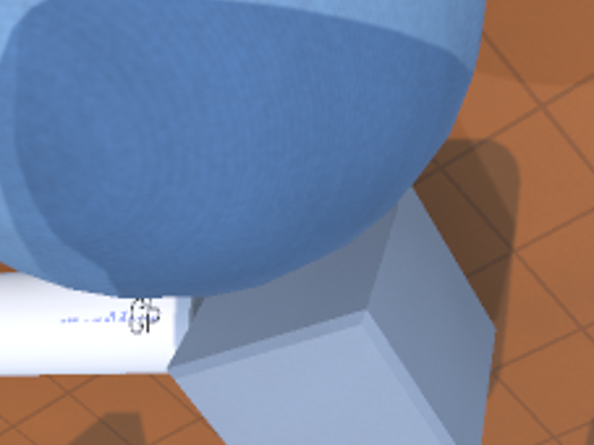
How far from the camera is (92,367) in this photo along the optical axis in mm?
164

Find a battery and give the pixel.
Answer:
[14, 328]

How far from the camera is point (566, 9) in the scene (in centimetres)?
12.1

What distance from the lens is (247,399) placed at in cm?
13.4

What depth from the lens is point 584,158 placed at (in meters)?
0.134

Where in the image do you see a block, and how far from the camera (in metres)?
(349,370), 0.126 metres

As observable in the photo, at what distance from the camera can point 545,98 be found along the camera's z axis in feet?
0.427

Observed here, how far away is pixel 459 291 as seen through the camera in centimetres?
14.8
